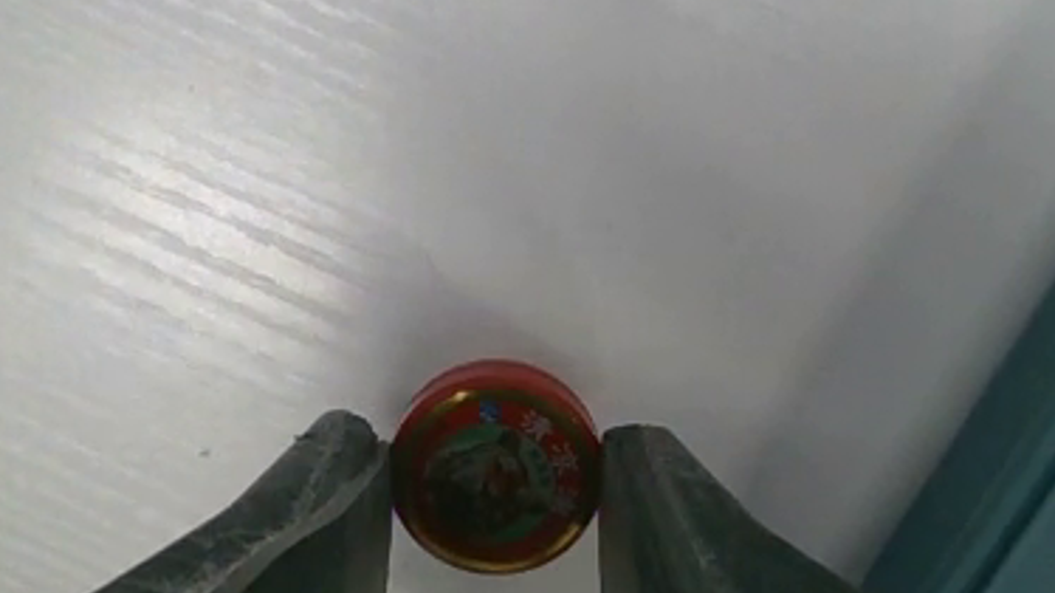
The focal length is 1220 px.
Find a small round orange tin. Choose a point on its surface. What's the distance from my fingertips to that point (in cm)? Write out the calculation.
Where the fingertips would meet: pixel (495, 444), depth ≈ 14.9 cm
Small round orange tin: pixel (495, 441), depth ≈ 14.0 cm
Ahead = object depth - fingertip depth = 14.0 - 14.9 = -0.9 cm
Right of the fingertips ≈ 0.0 cm
Down from the fingertips ≈ -0.1 cm
Distance = sqrt(ahead^2 + right^2 + down^2) = sqrt((-0.9)^2 + 0.0^2 + (-0.1)^2) = 0.9 cm
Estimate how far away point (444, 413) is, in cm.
13.9
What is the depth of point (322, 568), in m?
0.10
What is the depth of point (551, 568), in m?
0.17
